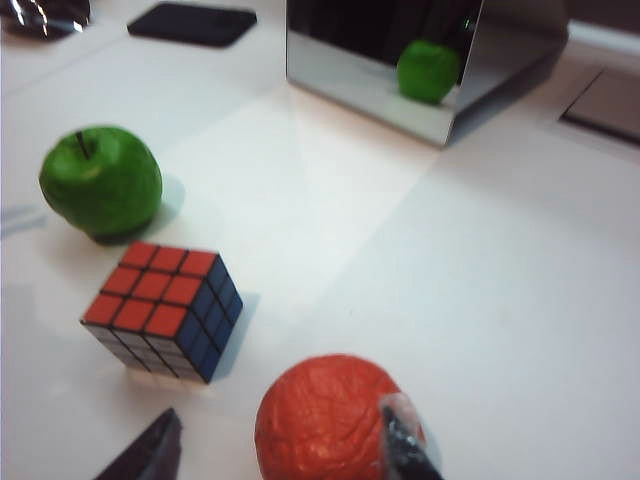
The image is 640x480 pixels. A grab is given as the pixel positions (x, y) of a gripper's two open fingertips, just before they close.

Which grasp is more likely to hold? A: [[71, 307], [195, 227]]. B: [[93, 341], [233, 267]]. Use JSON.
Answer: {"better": "B", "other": "slips"}

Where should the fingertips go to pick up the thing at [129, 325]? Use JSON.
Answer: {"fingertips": [[102, 367], [229, 265]]}

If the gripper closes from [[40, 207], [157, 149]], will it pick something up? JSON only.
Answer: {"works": true}

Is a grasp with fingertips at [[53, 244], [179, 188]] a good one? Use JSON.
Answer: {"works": false, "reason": "slips"}

